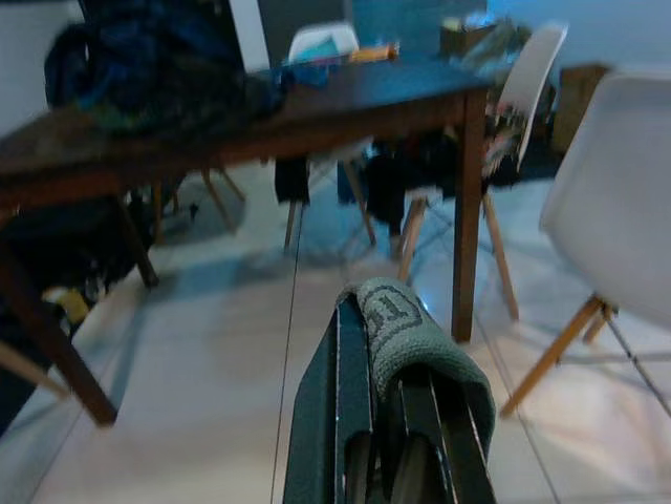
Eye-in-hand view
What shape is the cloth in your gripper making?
It is folded over into a rounded arch, draping down on one side.

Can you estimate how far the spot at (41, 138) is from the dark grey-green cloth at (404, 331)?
104.8 centimeters.

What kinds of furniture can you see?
A table and chairs

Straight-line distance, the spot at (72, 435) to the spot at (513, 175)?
126.6 centimeters.

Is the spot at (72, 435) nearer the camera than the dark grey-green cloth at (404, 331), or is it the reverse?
The dark grey-green cloth at (404, 331).

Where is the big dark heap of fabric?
On top of the table

